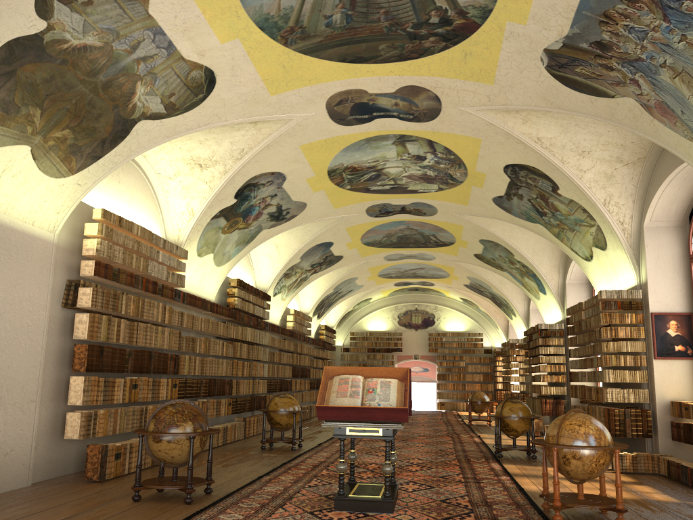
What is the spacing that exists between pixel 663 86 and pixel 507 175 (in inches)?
256

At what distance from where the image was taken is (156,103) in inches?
410

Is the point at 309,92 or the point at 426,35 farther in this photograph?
the point at 309,92

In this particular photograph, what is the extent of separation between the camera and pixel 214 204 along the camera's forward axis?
14868 millimetres

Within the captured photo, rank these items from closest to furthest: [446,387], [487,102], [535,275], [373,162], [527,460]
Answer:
1. [487,102]
2. [527,460]
3. [373,162]
4. [535,275]
5. [446,387]

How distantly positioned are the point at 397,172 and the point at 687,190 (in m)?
7.19

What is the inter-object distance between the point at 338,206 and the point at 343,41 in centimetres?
908

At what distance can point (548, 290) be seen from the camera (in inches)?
850

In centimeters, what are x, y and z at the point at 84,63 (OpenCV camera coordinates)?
(-381, -303, 872)

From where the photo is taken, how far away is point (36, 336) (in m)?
9.92

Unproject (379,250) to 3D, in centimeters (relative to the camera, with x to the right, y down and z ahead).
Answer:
(144, -95, 2626)

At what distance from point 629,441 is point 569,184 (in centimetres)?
619

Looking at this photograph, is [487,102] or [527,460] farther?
[527,460]

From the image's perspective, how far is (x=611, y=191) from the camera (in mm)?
13223

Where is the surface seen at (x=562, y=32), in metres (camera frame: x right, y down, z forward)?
(3.21, -3.55, 8.91)

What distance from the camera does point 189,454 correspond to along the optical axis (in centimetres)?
883

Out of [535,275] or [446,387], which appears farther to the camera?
[446,387]

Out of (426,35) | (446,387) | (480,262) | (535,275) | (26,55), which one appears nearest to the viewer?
(26,55)

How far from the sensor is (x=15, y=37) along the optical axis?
25.2ft

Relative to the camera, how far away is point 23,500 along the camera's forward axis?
861 cm

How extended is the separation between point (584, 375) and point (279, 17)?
1094cm

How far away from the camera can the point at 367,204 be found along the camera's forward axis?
64.3ft

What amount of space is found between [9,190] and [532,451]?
1213 cm
